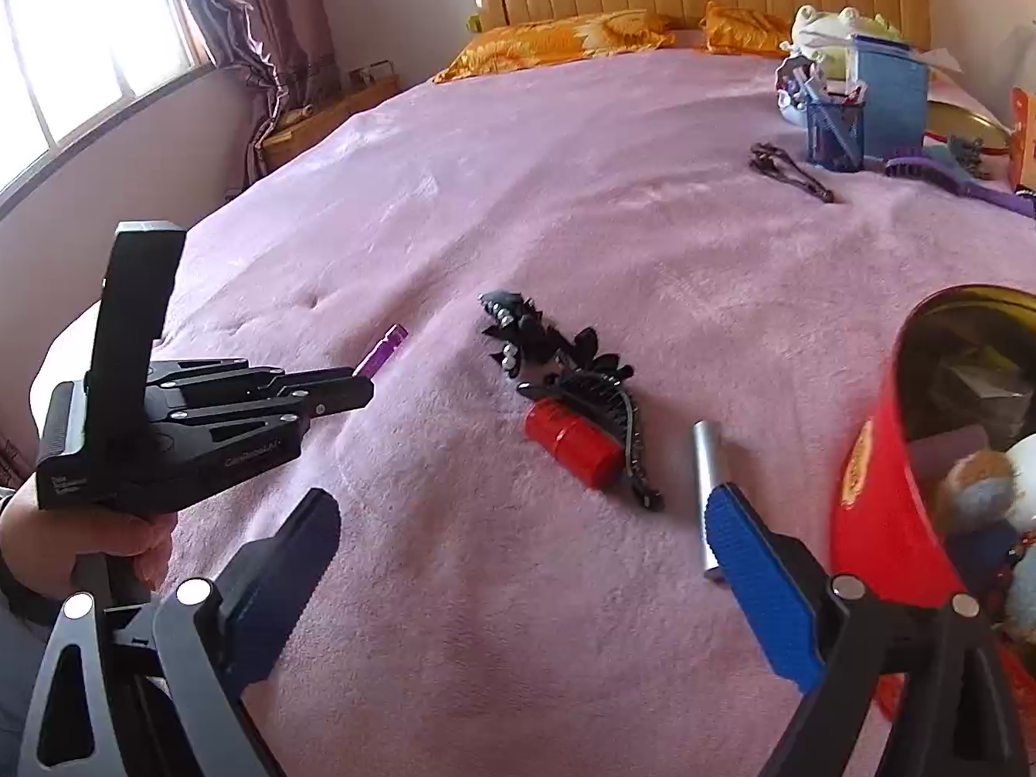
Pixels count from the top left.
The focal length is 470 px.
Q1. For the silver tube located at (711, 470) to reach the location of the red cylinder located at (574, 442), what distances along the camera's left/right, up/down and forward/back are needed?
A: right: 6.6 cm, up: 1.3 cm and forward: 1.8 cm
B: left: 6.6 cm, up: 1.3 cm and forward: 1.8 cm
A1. B

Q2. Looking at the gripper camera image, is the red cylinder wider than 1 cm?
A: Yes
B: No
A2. A

